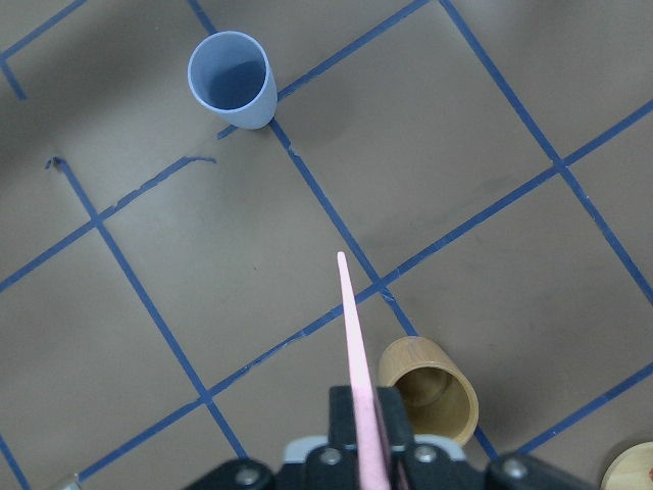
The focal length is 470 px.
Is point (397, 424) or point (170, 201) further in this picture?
point (170, 201)

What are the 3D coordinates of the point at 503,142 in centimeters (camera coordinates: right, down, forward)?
(18.6, -10.8, 51.3)

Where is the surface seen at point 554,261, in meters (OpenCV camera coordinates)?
(0.243, 0.022, 0.515)

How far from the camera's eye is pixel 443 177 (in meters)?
0.516

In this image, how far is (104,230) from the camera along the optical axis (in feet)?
1.736

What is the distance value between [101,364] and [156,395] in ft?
0.235

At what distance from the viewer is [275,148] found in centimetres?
52.1

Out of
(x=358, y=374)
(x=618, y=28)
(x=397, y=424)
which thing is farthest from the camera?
(x=618, y=28)

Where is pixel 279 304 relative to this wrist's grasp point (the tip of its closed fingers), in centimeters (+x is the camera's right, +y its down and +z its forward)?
(-7.0, 1.0, 36.6)

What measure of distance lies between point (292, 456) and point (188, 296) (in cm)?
39.1

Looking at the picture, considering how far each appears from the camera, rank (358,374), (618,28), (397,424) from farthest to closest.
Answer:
1. (618,28)
2. (358,374)
3. (397,424)

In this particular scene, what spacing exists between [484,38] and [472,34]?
1.3cm

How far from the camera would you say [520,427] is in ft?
1.711

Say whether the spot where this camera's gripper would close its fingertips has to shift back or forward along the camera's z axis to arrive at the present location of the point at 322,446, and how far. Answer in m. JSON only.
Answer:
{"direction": "back", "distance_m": 0.041}

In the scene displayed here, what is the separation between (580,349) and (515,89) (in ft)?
0.963

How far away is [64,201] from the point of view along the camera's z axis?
1.738 feet

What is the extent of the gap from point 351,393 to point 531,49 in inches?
19.20

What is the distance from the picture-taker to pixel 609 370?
517 millimetres

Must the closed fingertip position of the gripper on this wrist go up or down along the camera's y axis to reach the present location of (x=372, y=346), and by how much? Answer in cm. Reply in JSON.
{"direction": "down", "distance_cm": 5.6}

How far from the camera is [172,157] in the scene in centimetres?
52.5

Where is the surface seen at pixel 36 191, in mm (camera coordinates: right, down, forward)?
(-335, -57, 531)

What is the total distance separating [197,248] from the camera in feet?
1.727

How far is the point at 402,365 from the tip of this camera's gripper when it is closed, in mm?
261

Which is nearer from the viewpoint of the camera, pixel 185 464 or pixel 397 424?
pixel 397 424

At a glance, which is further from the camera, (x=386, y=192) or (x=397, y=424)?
(x=386, y=192)

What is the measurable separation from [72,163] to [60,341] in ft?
0.661

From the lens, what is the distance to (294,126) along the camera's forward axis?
1.704 ft
